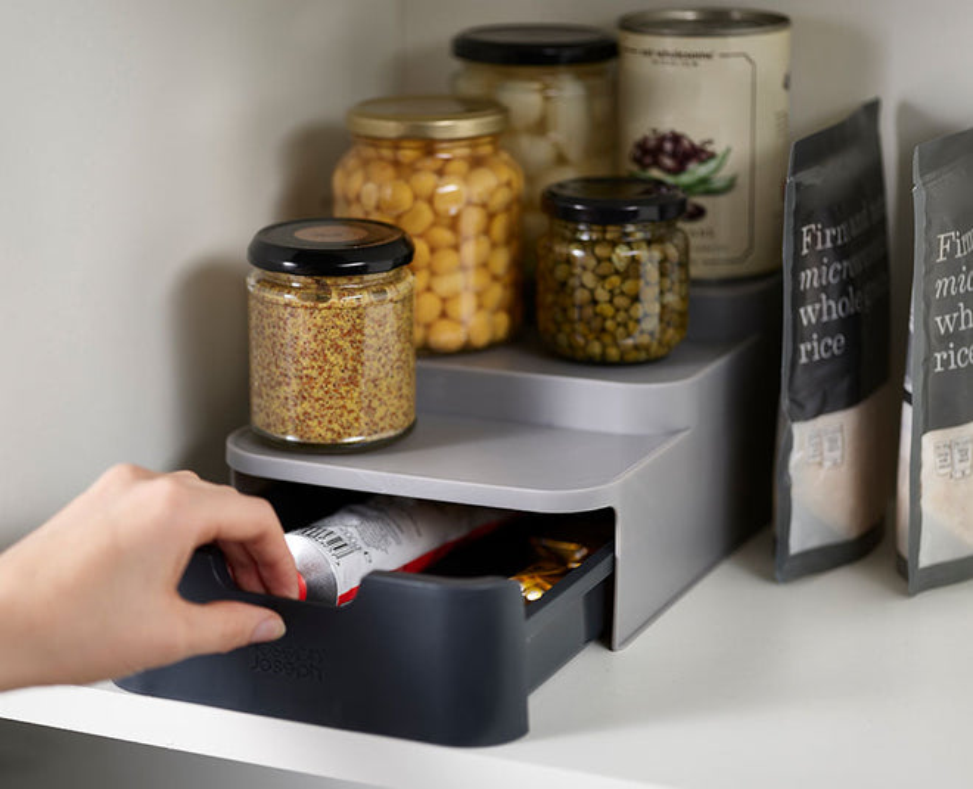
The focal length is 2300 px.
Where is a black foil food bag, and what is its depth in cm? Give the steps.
Location: (836, 353)
Edge pixels: (823, 569), (841, 123)
Size in pixels = √((841 − 823)² + (569 − 123)²) = 446 px
True size ≈ 20.7 cm
Depth = focal length × true size ÷ size in pixels = 2300 × 20.7 ÷ 446 = 106.7 cm
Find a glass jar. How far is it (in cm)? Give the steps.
Location: (441, 208)
Edge pixels: (400, 99), (491, 344)
Size in pixels = √((491 − 400)² + (344 − 99)²) = 261 px
True size ≈ 12.2 cm
Depth = focal length × true size ÷ size in pixels = 2300 × 12.2 ÷ 261 = 107.5 cm
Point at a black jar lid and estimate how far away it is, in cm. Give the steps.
Location: (330, 248)
Edge pixels: (248, 248), (412, 247)
Size in pixels = √((412 − 248)² + (248 − 247)²) = 164 px
True size ≈ 7.0 cm
Depth = focal length × true size ÷ size in pixels = 2300 × 7.0 ÷ 164 = 98.2 cm
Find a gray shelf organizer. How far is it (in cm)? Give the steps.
Location: (594, 446)
Edge pixels: (232, 468), (771, 432)
Size in pixels = √((771 − 232)² + (468 − 432)²) = 540 px
True size ≈ 24.6 cm
Depth = focal length × true size ÷ size in pixels = 2300 × 24.6 ÷ 540 = 104.8 cm
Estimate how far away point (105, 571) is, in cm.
85.0
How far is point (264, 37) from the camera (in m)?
1.094
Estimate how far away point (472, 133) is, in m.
1.063
